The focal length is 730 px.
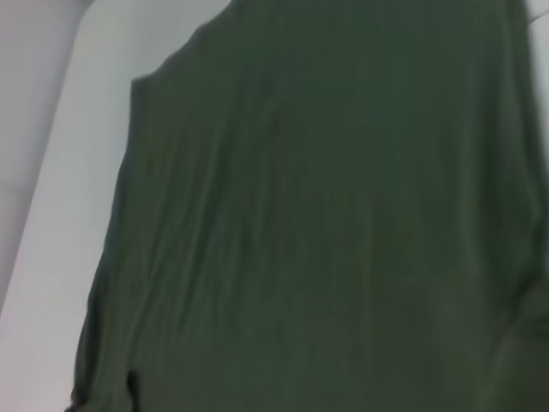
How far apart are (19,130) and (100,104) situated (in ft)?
0.657

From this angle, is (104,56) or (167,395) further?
(104,56)

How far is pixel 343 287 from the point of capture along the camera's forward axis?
1.482ft

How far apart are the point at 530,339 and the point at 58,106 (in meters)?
0.981

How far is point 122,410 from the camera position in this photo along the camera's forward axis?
0.620 m

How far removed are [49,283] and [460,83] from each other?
615 mm

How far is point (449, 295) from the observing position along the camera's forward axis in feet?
1.245

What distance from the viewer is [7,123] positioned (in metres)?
1.121

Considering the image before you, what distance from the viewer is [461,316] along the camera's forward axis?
368 mm

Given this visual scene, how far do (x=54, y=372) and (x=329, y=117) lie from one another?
16.86 inches

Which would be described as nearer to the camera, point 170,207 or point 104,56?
point 170,207

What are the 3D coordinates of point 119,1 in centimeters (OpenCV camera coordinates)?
(-23.5, -31.1, 111.9)

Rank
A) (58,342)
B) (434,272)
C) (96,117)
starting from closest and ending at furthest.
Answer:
(434,272)
(58,342)
(96,117)

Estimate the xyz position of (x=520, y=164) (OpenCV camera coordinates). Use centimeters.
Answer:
(12.7, -2.1, 37.3)

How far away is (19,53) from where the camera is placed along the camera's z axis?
1170 millimetres

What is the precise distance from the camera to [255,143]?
24.01 inches

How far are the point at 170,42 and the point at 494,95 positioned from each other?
54.6 centimetres

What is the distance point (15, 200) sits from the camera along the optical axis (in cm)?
109.1

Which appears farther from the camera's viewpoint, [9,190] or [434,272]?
[9,190]

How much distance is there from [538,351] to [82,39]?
41.11 inches

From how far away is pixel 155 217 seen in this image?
2.344ft

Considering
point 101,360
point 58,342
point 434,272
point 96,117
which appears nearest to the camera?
point 434,272

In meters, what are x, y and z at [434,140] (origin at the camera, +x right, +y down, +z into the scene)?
(0.096, -0.040, 0.435)
